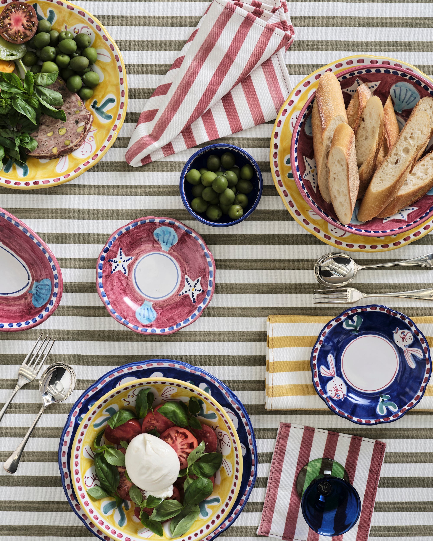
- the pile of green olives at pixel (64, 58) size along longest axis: 11.2 centimeters
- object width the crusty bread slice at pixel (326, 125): 4.4 centimeters
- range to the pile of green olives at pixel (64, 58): 72.9 centimeters
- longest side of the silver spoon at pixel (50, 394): 18.2 centimeters
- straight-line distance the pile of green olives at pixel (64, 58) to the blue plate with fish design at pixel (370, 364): 62.1 centimeters
